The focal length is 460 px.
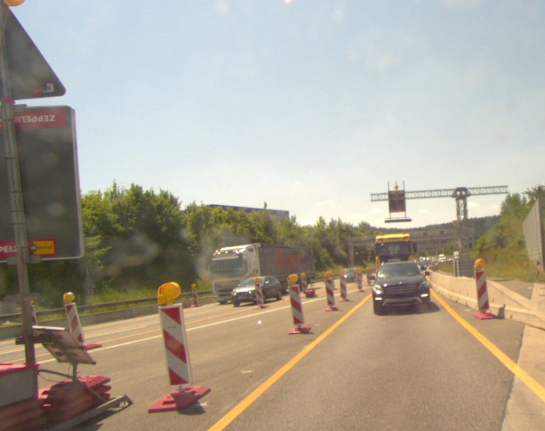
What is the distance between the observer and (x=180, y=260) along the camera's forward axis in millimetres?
56690

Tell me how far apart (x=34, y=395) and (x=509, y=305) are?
9.18 m

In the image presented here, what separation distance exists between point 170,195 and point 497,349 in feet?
181

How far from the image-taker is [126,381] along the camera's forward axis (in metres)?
8.93

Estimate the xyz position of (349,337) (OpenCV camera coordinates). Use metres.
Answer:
(1.93, 2.99, 11.07)

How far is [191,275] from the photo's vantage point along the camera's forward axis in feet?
180

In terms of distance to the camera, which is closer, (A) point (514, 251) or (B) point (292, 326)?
(B) point (292, 326)

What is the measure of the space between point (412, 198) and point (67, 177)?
29933 millimetres

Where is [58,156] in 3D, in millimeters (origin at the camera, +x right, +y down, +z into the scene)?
(-2058, -559, 5655)

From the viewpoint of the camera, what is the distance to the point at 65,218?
5577 millimetres

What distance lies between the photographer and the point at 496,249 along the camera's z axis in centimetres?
5109

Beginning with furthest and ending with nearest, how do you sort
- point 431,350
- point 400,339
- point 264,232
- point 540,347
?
point 264,232 → point 400,339 → point 431,350 → point 540,347

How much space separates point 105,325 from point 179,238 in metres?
30.2

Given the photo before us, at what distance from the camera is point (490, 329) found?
9213 millimetres

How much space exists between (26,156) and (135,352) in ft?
27.1

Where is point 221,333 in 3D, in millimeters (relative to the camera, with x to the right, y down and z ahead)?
(-1394, 3682, 14933)

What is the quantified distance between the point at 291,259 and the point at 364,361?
32.7m

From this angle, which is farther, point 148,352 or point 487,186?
point 487,186

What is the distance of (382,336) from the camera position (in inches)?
410

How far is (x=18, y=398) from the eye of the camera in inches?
206

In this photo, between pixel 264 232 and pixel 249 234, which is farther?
pixel 264 232

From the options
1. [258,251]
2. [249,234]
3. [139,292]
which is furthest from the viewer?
[249,234]

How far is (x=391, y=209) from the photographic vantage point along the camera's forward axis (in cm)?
3331
